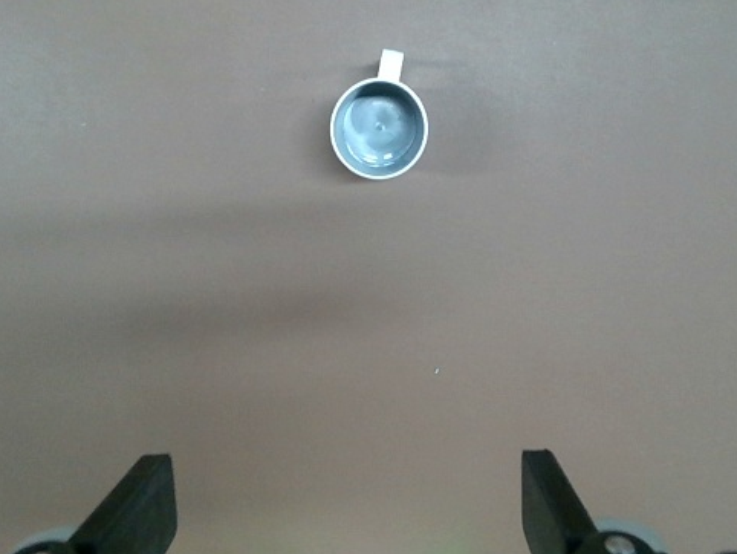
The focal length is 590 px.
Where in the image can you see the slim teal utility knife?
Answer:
no slim teal utility knife in this image
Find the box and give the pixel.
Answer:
not in frame
Can you measure the spot at pixel <165, 14> to the spot at pixel <410, 221>? I need it in inches. Roughly is fine. Spell it out.
Answer:
twelve inches
Do you have the cup in sight?
Answer:
yes
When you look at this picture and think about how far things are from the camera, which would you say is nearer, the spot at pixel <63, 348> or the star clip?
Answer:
not found
